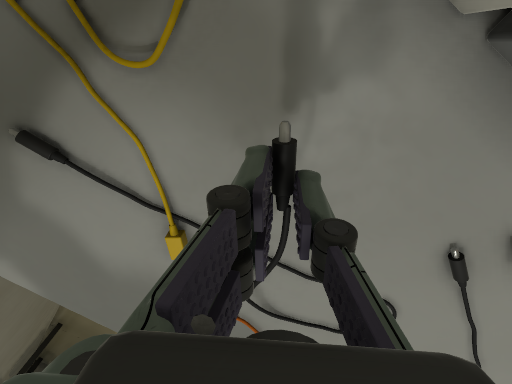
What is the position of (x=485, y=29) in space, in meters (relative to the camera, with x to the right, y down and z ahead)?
(0.138, -0.098, 0.166)

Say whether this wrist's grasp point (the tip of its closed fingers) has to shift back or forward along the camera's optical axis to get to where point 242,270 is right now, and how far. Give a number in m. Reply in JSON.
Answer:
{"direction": "back", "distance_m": 0.031}

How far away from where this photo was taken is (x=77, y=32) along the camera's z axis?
18.9cm

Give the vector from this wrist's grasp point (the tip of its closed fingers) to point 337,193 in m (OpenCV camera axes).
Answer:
(0.055, -0.003, 0.097)

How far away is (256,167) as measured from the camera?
0.111 meters

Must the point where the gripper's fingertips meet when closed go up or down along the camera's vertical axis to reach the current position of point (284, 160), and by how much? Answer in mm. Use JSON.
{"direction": "up", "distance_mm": 19}

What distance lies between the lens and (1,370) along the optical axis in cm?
125.8

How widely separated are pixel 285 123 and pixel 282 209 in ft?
0.149

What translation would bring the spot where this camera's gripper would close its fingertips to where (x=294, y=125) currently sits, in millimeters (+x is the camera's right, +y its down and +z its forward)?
(16, -54, 73)

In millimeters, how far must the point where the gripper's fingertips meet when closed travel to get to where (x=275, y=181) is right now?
11

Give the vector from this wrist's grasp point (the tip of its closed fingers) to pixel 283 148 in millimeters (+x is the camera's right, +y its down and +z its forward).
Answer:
(0, -25, -5)

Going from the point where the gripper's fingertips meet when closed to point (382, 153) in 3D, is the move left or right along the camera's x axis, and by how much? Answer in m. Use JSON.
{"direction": "right", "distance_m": 0.083}

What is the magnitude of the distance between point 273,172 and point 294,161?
12 mm

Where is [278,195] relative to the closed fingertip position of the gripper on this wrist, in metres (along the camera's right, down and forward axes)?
(-0.001, -0.003, 0.007)

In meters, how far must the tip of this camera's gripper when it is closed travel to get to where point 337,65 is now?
0.110

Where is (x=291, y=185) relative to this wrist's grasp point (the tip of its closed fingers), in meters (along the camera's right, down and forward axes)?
(0.005, -0.008, 0.005)

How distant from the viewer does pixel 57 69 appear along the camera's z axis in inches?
7.97

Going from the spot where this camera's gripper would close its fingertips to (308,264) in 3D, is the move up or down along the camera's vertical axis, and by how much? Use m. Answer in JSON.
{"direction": "down", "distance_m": 0.066}

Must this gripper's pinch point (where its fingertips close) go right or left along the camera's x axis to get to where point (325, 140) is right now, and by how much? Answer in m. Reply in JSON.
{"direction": "right", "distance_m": 0.040}
